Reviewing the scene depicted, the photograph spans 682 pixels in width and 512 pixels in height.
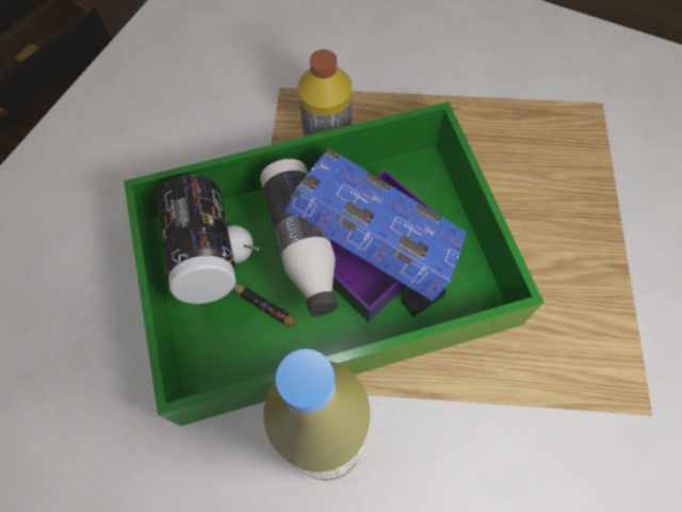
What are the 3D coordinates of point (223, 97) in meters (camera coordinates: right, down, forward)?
(-0.161, -0.216, 0.742)

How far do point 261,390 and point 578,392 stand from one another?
0.328 metres

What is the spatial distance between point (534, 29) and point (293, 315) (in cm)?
54.6

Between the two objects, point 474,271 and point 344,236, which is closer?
point 344,236

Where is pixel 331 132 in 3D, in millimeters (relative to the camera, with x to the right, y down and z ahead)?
(-10, -140, 619)

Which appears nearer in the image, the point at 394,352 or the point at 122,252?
the point at 394,352

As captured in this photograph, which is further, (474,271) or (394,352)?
(474,271)

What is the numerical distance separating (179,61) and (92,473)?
54.2 cm

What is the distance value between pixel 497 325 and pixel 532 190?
201 millimetres

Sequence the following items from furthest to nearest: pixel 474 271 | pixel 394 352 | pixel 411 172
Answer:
pixel 411 172 → pixel 474 271 → pixel 394 352

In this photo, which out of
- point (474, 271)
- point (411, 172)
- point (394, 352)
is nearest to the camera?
point (394, 352)

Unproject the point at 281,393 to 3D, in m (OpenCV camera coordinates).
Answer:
(-0.030, 0.070, 0.278)

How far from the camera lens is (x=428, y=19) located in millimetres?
797

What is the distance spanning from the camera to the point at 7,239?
0.656m

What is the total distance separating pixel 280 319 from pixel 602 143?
467 millimetres

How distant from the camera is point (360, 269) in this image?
62.4 cm

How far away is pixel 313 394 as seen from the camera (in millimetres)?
277

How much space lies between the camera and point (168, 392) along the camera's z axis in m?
0.517

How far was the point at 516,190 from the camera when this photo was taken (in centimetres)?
67.1

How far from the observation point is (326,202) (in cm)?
53.3

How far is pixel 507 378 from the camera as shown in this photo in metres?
0.576

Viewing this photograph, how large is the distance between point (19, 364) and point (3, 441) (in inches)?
3.13

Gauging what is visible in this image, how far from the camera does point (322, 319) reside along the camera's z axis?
23.72 inches
